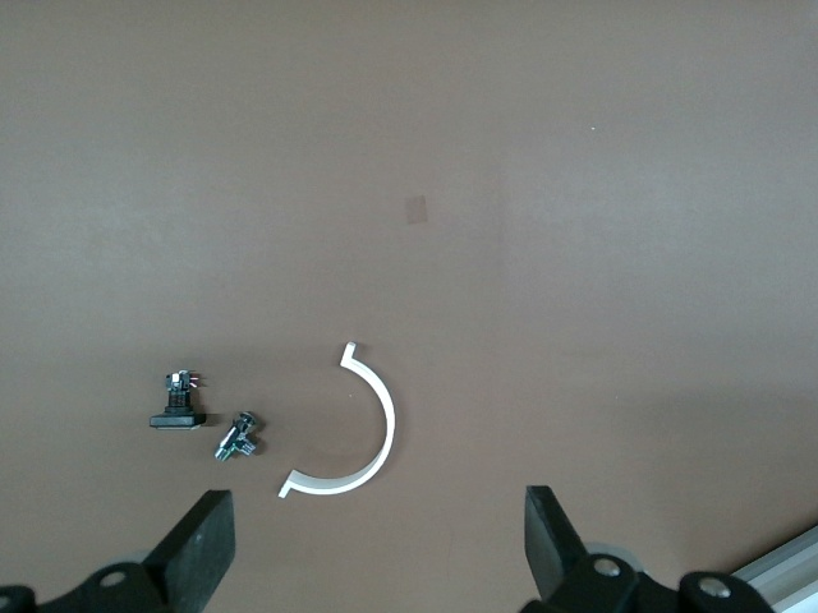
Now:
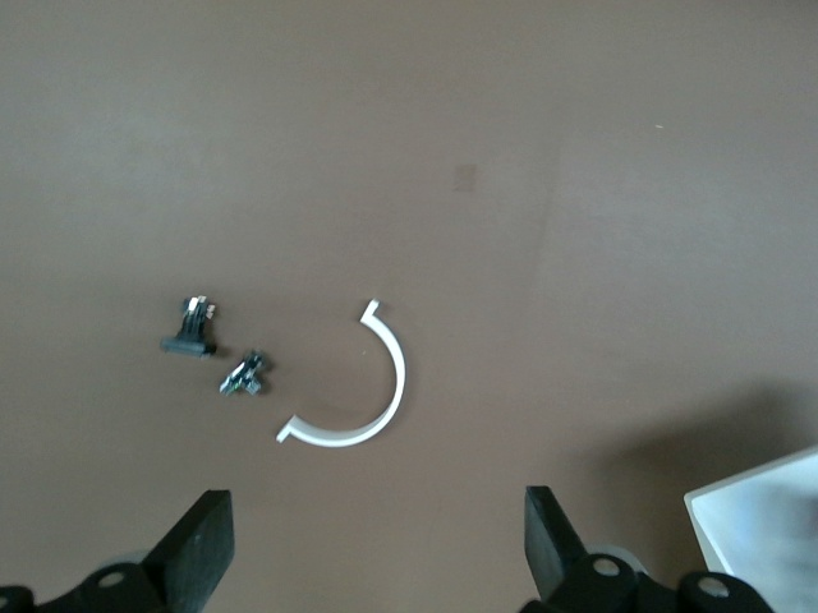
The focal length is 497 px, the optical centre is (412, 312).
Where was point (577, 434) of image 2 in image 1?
[574, 439]
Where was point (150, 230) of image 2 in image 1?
[123, 313]
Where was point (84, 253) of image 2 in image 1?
[63, 347]
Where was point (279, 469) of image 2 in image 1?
[287, 526]
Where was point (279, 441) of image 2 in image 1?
[282, 498]
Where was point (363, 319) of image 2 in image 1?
[343, 363]
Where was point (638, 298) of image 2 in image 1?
[606, 294]
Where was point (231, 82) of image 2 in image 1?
[179, 159]
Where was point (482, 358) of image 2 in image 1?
[466, 380]
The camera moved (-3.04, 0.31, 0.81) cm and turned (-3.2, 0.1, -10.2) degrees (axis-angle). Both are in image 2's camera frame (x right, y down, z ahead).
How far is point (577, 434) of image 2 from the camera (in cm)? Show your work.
Same point in image 1: (574, 439)
Lens distortion: small
Corrected for the turn = (574, 439) rotated by (3.2, -0.1, 10.2) degrees = (549, 436)
Parallax in x = 549 - 577 = -28 px
Pixels from centre = 549 - 412 = 137 px
Depth = (focal length × move right - pixels from centre × move ahead) / parallax = (497 × (-3.04) - 137 × 0.81) / (-28) = (-1510.88 - 110.97) / (-28) = -1621.85 / (-28) = 57.9 cm
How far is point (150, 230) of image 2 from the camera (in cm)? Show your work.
Same point in image 1: (123, 313)
Lens distortion: small
Corrected for the turn = (123, 313) rotated by (3.2, -0.1, 10.2) degrees = (127, 234)
Parallax in x = 127 - 150 = -23 px
Pixels from centre = 127 - 412 = -285 px
Depth = (focal length × move right - pixels from centre × move ahead) / parallax = (497 × (-3.04) - (-285) × 0.81) / (-23) = (-1510.88 - (-230.85)) / (-23) = -1280.03 / (-23) = 55.7 cm
